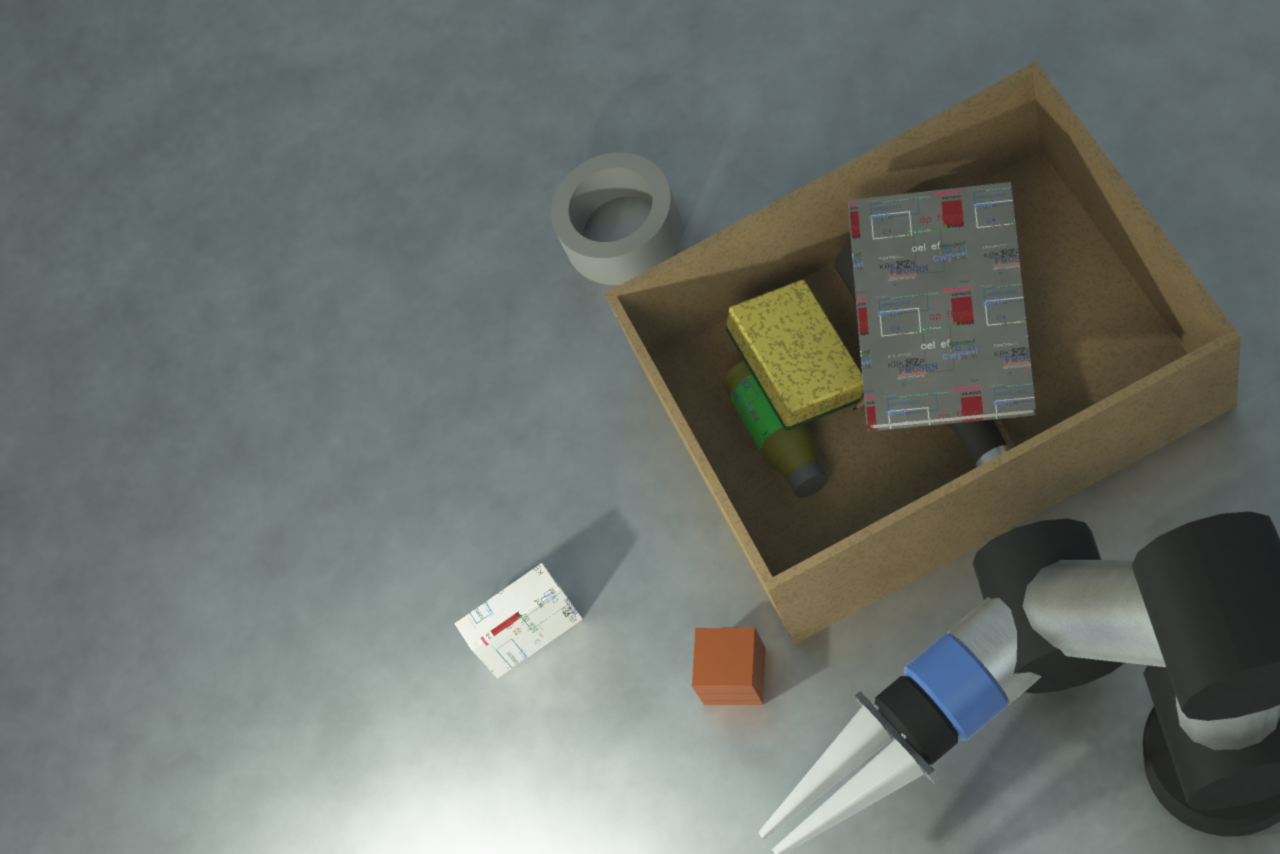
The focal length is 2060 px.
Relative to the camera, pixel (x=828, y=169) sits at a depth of 1.8 m.
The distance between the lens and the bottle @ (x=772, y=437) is 1.7 m.
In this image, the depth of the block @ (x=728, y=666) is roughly 1.6 m.
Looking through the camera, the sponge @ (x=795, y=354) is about 1.7 m away.
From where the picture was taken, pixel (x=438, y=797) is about 1.7 m away.
